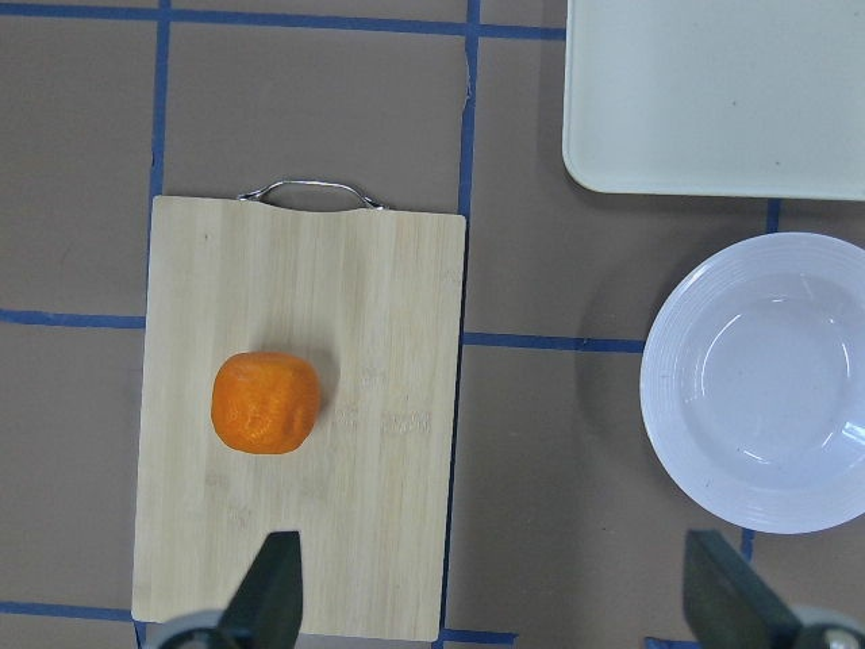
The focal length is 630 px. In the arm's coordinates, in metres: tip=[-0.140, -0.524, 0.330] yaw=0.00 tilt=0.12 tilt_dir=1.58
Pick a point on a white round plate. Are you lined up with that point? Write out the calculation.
White round plate: pixel (752, 377)
Where the gripper would land: (456, 403)
Error right in the image ≈ 0.229 m
Error up in the image ≈ 0.016 m
Image right, in the arm's axes = (cos(yaw), sin(yaw)) = (cos(0.00), sin(0.00)) = (1.000, 0.000)
Image up, in the arm's axes = (-sin(yaw), cos(yaw)) = (0.000, 1.000)
Move = error right × image right + error up × image up = 0.229 × (1.000, 0.000) + 0.016 × (0.000, 1.000) = (0.229, 0.016) m
Target = tip + move = (-0.140, -0.524) + (0.229, 0.016) = (0.089, -0.508) m
Length of the move = √(0.229² + 0.016²) = 0.230 m
Lined up (within 0.02 m)? 0.230 ≥ 0.02, so no
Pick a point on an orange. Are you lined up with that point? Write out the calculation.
Orange: pixel (265, 402)
Where the gripper would land: (456, 403)
Error right in the image ≈ -0.129 m
Error up in the image ≈ 0.012 m
Image right, in the arm's axes = (cos(yaw), sin(yaw)) = (cos(0.00), sin(0.00)) = (1.000, 0.000)
Image up, in the arm's axes = (-sin(yaw), cos(yaw)) = (0.000, 1.000)
Move = error right × image right + error up × image up = -0.129 × (1.000, 0.000) + 0.012 × (0.000, 1.000) = (-0.129, 0.012) m
Target = tip + move = (-0.140, -0.524) + (-0.129, 0.012) = (-0.269, -0.512) m
Length of the move = √((-0.129)² + 0.012²) = 0.130 m
Lined up (within 0.02 m)? 0.130 ≥ 0.02, so no
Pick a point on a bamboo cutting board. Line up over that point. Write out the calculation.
Bamboo cutting board: pixel (353, 291)
Where the gripper would land: (456, 403)
Error right in the image ≈ -0.079 m
Error up in the image ≈ 0.090 m
Image right, in the arm's axes = (cos(yaw), sin(yaw)) = (cos(0.00), sin(0.00)) = (1.000, 0.000)
Image up, in the arm's axes = (-sin(yaw), cos(yaw)) = (0.000, 1.000)
Move = error right × image right + error up × image up = -0.079 × (1.000, 0.000) + 0.090 × (0.000, 1.000) = (-0.079, 0.090) m
Target = tip + move = (-0.140, -0.524) + (-0.079, 0.090) = (-0.219, -0.434) m
Length of the move = √((-0.079)² + 0.090²) = 0.120 m
Lined up to begin with (within 0.02 m)? 0.120 ≥ 0.02, so no
